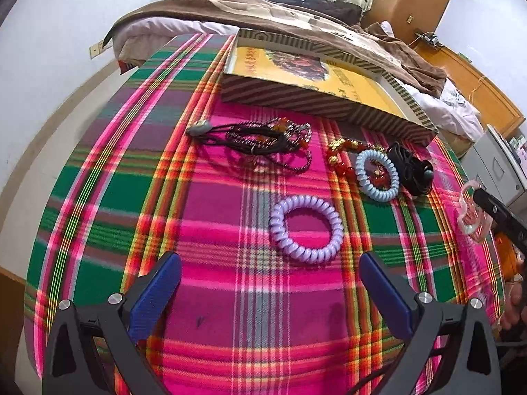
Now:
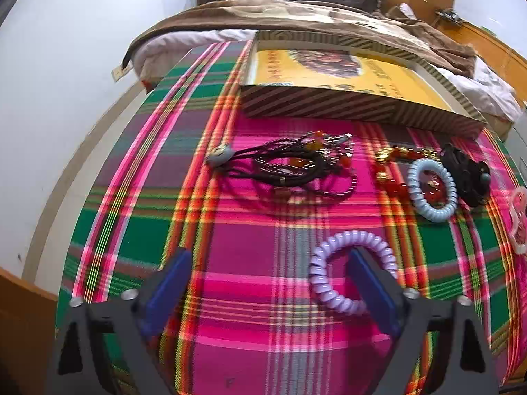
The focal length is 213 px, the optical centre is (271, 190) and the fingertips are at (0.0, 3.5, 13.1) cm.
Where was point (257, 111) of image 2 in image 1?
[233, 97]
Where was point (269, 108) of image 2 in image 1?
[243, 96]
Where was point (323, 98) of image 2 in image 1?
[291, 93]
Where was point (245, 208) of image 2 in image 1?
[218, 171]
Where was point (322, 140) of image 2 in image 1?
[285, 126]
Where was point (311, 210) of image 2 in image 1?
[272, 178]
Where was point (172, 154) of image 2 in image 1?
[155, 124]
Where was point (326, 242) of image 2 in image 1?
[284, 200]
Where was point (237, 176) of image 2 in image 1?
[214, 144]
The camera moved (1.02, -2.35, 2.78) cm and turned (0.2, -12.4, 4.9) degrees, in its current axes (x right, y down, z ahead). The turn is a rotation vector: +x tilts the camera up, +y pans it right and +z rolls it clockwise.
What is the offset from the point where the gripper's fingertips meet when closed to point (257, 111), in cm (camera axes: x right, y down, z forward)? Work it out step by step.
Match in image 1: (233, 97)
Lens distortion: too large to triangulate
Estimated depth ≈ 18.6 cm
Right of the camera ≈ -1.2 cm
Down from the camera ≈ -7.3 cm
From the fingertips = (right, down, depth) - fingertips = (-1.2, -7.3, 18.6) - (0.0, 3.5, 13.1) = (-1.2, -10.8, 5.5) cm
If I closed now, would that point be between the fingertips? no
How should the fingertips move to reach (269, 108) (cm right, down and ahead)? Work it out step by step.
Match in image 1: (243, 96)
Lens distortion: too large to triangulate
Estimated depth ≈ 18.3 cm
Right of the camera ≈ -0.2 cm
Down from the camera ≈ -7.4 cm
From the fingertips = (right, down, depth) - fingertips = (-0.2, -7.4, 18.3) - (0.0, 3.5, 13.1) = (-0.2, -10.9, 5.2) cm
If I closed now, would that point be between the fingertips? no
